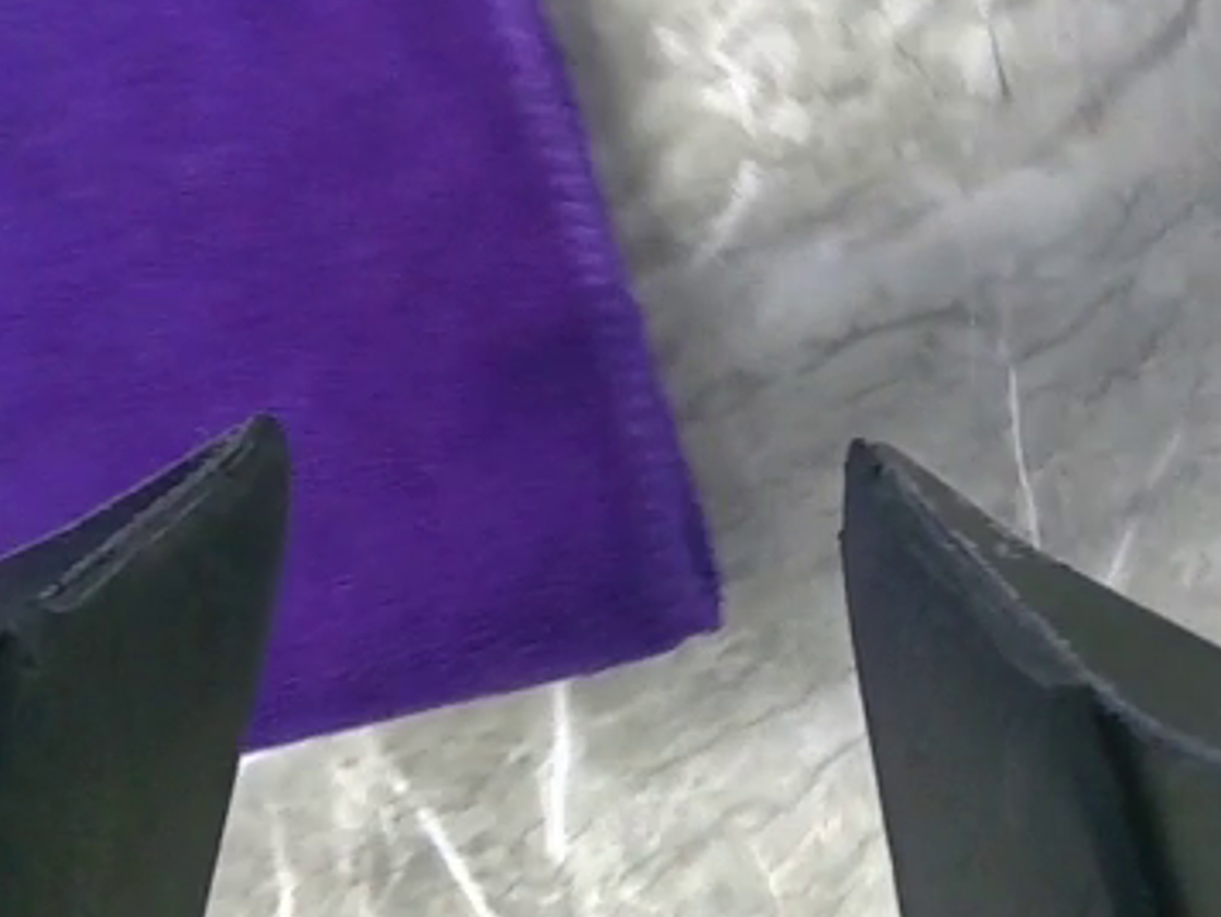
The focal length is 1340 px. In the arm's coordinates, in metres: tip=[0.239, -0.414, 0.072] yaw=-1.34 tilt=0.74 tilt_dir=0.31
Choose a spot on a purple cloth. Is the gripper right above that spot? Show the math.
Purple cloth: pixel (83, 100)
Spot straight below the gripper: (598, 385)
Gap right in the picture ≈ -0.076 m
Gap up in the picture ≈ 0.040 m
Picture right, in the arm's axes = (cos(yaw), sin(yaw)) = (cos(-1.34), sin(-1.34)) = (0.229, -0.973)
Picture up, in the arm's axes = (-sin(yaw), cos(yaw)) = (0.973, 0.229)
Move = gap right * picture right + gap up * picture up = -0.076 * (0.229, -0.973) + 0.040 * (0.973, 0.229) = (0.022, 0.083) m
Goal = tip + move = (0.239, -0.414) + (0.022, 0.083) = (0.261, -0.331) m
Length of the move = sqrt(0.022^2 + 0.083^2) = 0.086 m
Lined up (within 0.02 m)? 0.086 >= 0.02, so no
